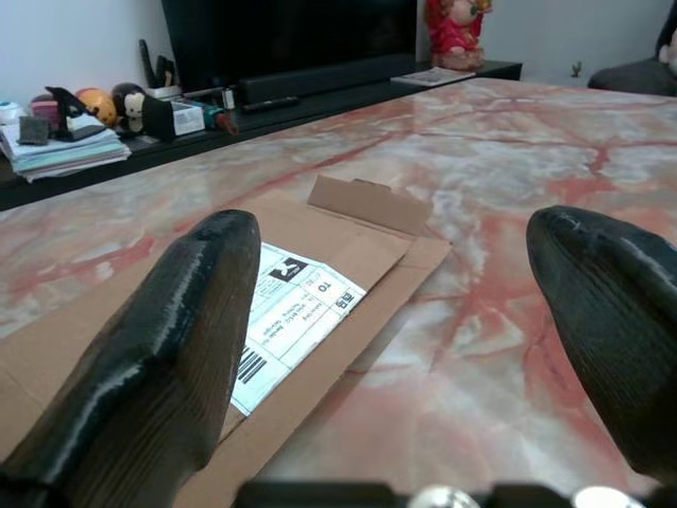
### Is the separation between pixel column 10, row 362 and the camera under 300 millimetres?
Yes

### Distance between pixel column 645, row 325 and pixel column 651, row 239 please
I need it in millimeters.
15 millimetres

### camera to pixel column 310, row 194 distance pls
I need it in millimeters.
354 millimetres

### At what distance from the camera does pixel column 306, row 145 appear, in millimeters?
510 millimetres

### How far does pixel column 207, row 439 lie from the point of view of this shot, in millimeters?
72 millimetres

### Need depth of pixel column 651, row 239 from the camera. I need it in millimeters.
69 millimetres

